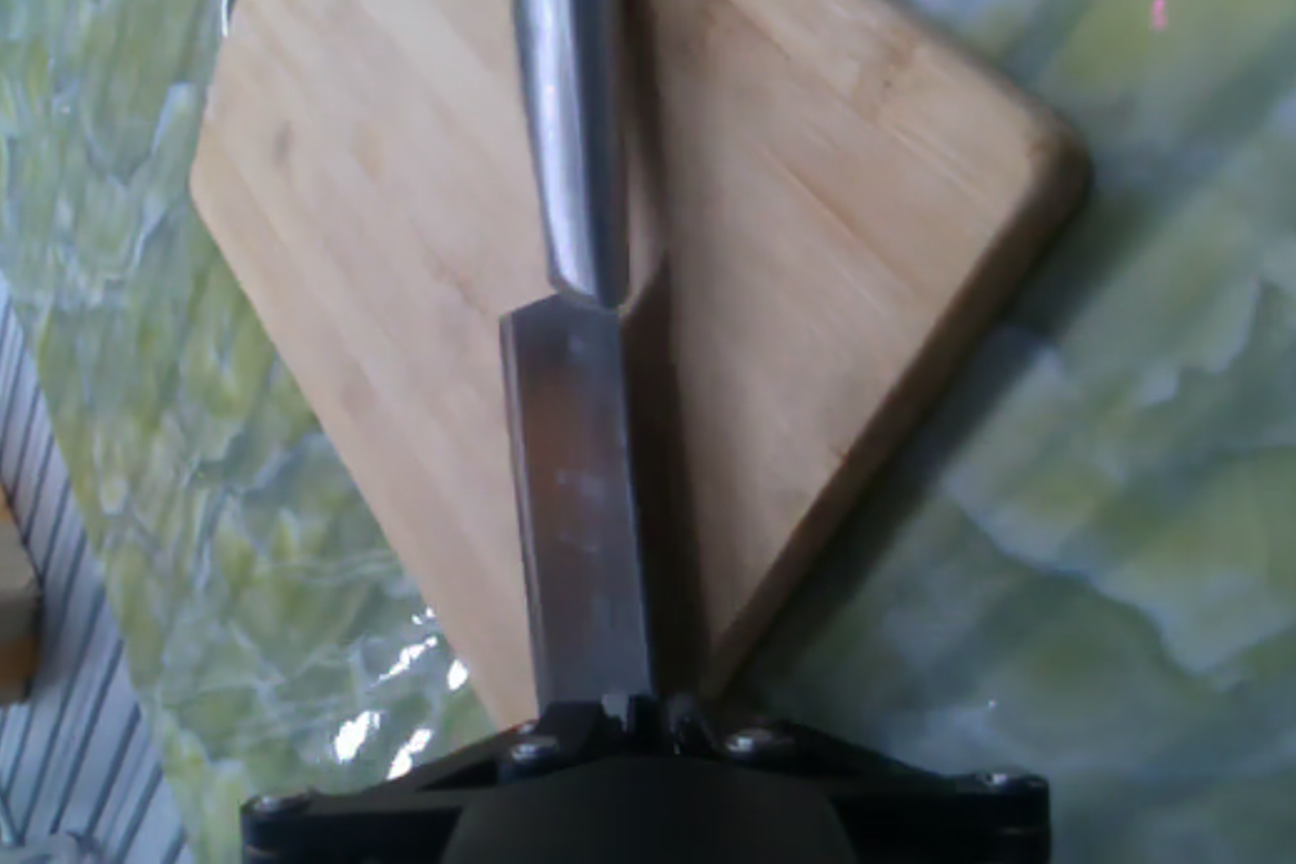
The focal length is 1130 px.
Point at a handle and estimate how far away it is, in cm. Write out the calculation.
Position in the image: (590, 218)
Edge pixels: (529, 137), (622, 134)
Apparent size = √((622 − 529)² + (137 − 134)²) = 93 px
Physical size ≈ 1.9 cm
Distance = focal length × physical size ÷ apparent size = 1130 × 1.9 ÷ 93 = 23.1 cm
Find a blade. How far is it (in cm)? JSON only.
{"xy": [563, 335], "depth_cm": 24.2}
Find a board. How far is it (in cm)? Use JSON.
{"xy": [855, 176], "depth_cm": 23.5}
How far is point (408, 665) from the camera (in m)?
0.42
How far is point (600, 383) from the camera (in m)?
0.24
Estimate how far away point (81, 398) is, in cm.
67.9
